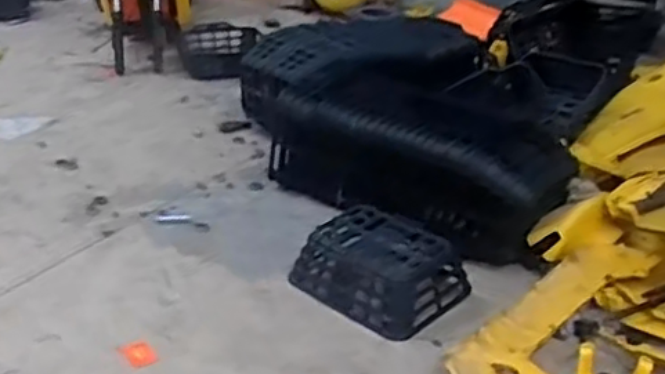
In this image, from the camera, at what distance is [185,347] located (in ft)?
4.908

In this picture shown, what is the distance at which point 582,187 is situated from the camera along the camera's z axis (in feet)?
6.110

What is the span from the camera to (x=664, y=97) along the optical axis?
7.509 feet

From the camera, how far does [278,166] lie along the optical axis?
6.805ft

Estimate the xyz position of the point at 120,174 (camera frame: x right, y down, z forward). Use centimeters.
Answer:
(-58.0, -3.4, 217.7)

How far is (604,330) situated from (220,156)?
112.3cm

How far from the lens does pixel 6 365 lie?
139.6 centimetres

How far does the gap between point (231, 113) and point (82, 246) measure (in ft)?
2.940

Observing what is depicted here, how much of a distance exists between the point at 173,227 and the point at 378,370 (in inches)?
26.40

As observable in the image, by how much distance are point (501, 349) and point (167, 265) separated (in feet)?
2.394

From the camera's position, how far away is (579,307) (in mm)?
1652

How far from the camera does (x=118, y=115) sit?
2.556 meters

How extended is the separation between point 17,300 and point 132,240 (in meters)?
0.321

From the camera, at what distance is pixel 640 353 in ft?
4.974

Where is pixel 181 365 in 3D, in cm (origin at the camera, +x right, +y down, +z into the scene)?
(-27.8, 32.8, 145.4)

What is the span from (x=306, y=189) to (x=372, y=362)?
2.173ft

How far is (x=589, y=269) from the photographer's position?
1.767 metres

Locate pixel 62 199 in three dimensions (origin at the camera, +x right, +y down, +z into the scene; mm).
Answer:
(-672, 30, 1959)
